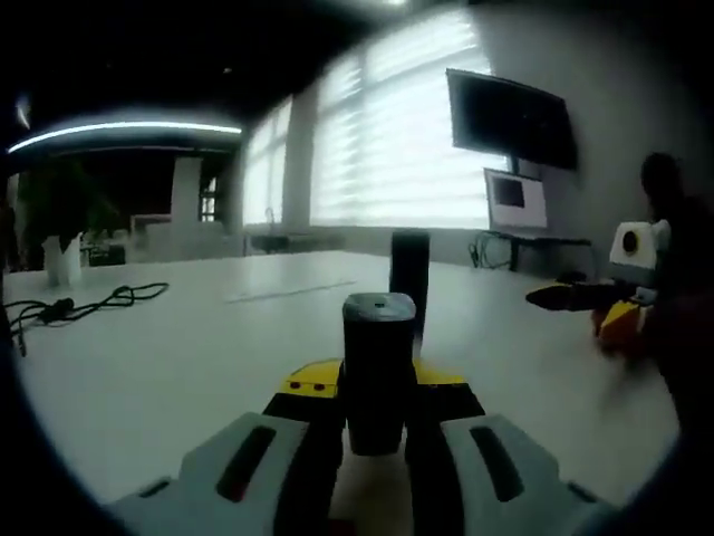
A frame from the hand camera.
<question>How far does the camera sit from the point at (501, 329)?
[A] 1 foot
[B] 2 feet</question>
<answer>A</answer>
<question>How distant is the point at (501, 329) from the point at (442, 125)?
[A] 9 feet
[B] 4 feet</question>
<answer>B</answer>
<question>How far apart, point to point, are the point at (254, 310) and the point at (174, 170)?
[A] 17 feet
[B] 36 feet</question>
<answer>A</answer>
<question>What distance separates the point at (325, 146) from the point at (388, 156)?
[A] 3 feet
[B] 5 feet
[C] 1 foot</question>
<answer>A</answer>
<question>Please tell me whether the point at (325, 146) or the point at (254, 310) is farther from the camera.
[A] the point at (254, 310)
[B] the point at (325, 146)</question>
<answer>B</answer>
